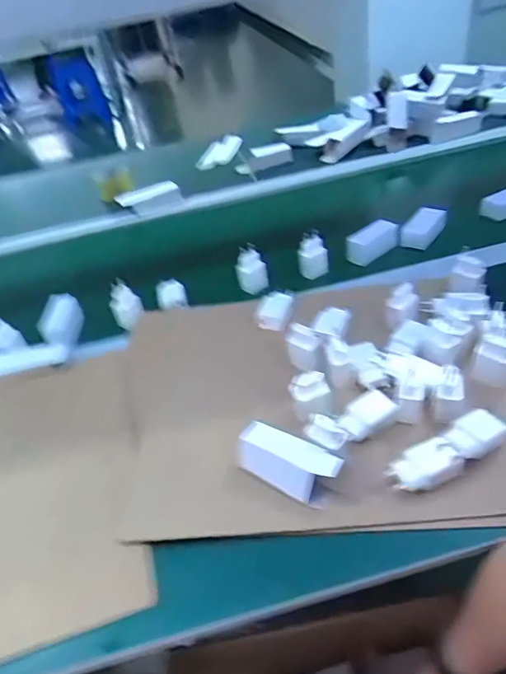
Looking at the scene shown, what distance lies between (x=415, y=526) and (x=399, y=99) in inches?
39.92

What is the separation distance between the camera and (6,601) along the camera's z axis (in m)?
0.682

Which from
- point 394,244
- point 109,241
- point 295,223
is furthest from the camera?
point 295,223

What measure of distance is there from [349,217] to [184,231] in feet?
1.420

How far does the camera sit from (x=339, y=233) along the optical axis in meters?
1.313

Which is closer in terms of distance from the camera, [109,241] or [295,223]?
[109,241]

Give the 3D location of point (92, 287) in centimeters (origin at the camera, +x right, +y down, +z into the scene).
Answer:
(-33.1, -10.3, 102.6)

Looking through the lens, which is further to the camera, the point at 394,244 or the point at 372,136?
the point at 372,136

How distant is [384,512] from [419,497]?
39 mm

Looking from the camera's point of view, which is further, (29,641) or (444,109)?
(444,109)

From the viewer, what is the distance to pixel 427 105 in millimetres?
1169

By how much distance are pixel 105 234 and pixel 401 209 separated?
2.517 feet

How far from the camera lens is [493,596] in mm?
460

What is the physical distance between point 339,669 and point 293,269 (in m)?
0.709

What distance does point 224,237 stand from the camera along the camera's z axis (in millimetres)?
1167

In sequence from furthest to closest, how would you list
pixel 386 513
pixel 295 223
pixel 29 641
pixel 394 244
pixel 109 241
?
pixel 295 223, pixel 109 241, pixel 394 244, pixel 29 641, pixel 386 513

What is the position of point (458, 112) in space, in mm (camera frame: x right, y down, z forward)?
(501, -547, 1212)

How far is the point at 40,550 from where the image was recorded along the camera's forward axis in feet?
2.367

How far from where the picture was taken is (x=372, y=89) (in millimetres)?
1201

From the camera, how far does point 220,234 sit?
115.6 cm

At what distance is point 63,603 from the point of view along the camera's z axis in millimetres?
706

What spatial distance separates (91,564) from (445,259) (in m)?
0.724

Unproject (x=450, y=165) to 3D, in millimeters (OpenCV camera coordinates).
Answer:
(470, -409, 1185)
